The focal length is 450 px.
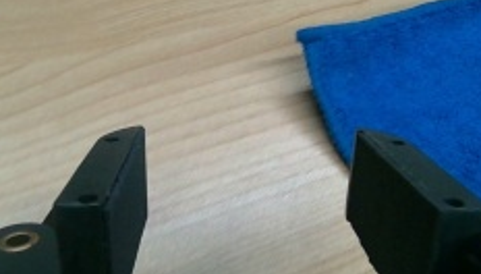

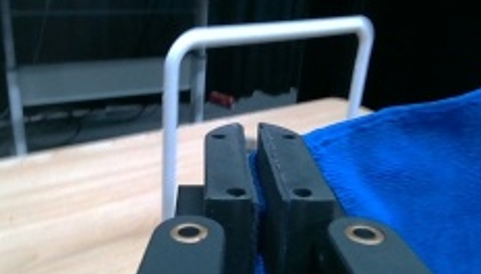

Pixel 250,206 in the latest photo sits 8 cm from the camera.
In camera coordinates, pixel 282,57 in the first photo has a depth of 18 cm.
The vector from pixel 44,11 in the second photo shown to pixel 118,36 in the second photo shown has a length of 36 cm.
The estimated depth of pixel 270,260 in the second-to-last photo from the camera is 13 cm.
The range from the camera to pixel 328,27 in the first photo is 16 cm.
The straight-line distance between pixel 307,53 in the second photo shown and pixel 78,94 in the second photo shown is 88 cm.
